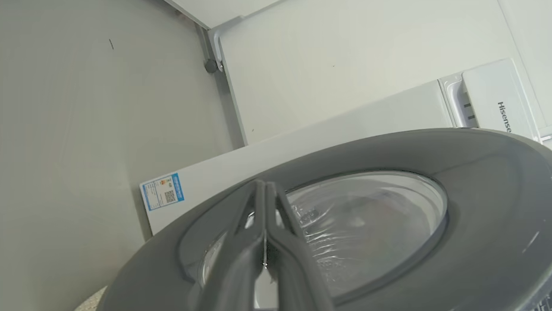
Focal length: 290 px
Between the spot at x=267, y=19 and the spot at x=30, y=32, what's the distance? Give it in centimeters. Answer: 86.4 centimetres
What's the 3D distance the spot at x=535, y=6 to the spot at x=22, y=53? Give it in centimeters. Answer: 132.1 centimetres
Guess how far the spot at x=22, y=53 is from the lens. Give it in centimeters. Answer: 45.0 centimetres
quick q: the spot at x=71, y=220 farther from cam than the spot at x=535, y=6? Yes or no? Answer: no
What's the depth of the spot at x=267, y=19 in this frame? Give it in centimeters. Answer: 116.9 centimetres
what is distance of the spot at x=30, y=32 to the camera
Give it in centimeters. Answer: 47.1 centimetres
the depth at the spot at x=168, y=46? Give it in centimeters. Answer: 93.7 centimetres
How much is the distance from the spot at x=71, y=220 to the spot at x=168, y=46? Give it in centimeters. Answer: 65.8 centimetres
